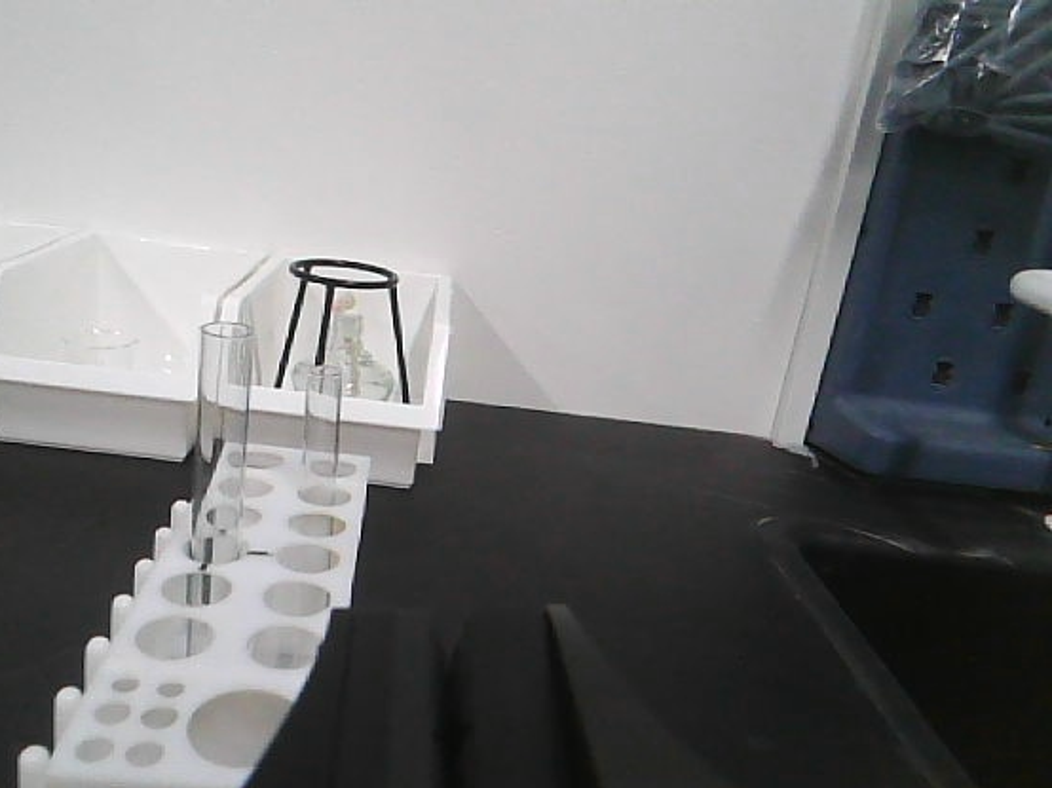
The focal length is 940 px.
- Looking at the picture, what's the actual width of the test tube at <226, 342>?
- 0.017m
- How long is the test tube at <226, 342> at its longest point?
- 0.085m
